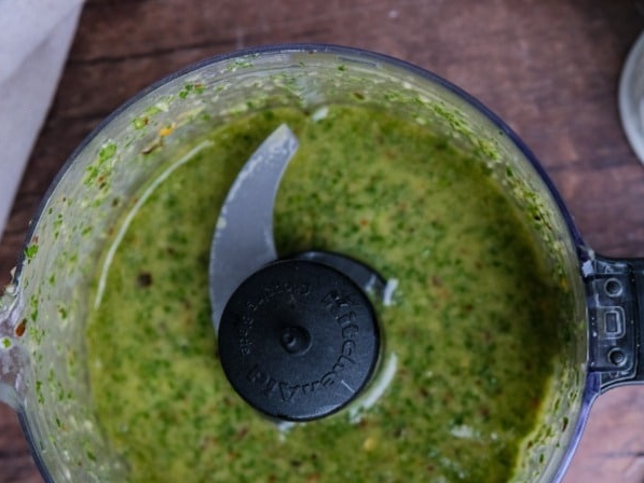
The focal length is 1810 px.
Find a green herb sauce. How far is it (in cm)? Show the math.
Position in the image: (427, 358)
Endpoints: (117, 447), (533, 246)
Size in pixels = sqrt((533 - 117)^2 + (447 - 246)^2) = 462 px
Actual size: about 10.7 cm
Depth = focal length * actual size / size in pixels = 1810 * 10.7 / 462 = 41.9 cm
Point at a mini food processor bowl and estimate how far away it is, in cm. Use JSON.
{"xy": [59, 309], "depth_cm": 42.4}
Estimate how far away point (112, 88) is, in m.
0.453
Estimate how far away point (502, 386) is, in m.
0.413
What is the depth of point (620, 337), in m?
0.371
